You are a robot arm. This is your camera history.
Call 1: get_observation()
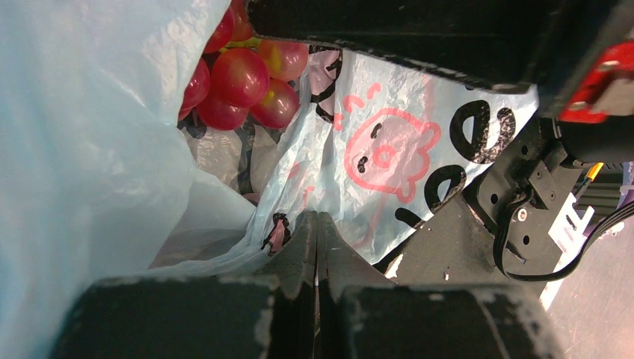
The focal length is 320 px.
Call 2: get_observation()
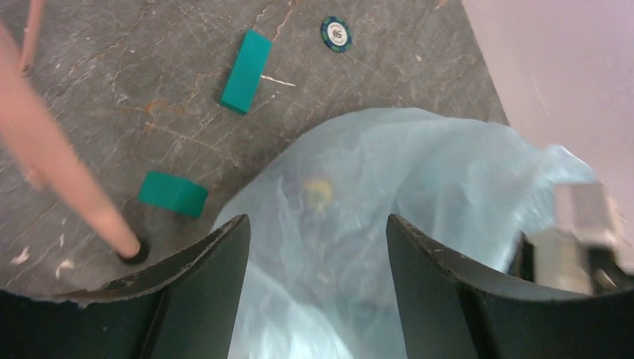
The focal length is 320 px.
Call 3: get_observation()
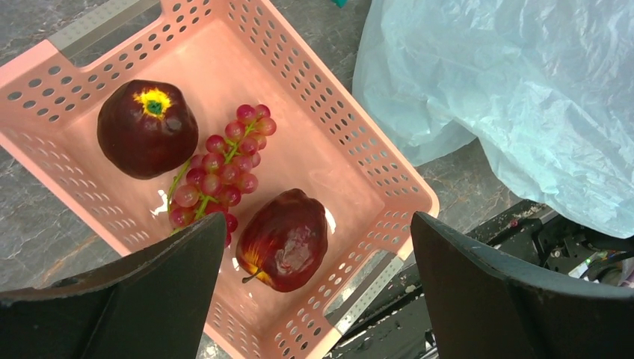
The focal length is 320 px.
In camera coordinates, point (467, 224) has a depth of 39.8 cm.
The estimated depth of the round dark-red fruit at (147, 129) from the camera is 22.8 cm.
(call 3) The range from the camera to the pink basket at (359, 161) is 33.2 cm.
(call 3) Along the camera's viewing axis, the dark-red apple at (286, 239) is 26.2 cm out.
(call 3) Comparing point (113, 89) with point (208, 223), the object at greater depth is point (113, 89).
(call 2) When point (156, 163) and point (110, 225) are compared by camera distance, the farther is point (156, 163).
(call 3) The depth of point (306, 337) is 26.4 cm.
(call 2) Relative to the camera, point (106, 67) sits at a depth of 24.5 cm.
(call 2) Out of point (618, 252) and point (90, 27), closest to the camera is point (618, 252).
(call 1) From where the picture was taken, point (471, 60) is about 7.8 cm away.
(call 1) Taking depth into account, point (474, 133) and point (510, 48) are 5.7 cm apart.
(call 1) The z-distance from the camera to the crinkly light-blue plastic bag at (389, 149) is 13.8 cm.
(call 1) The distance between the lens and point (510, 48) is 7.4 cm.
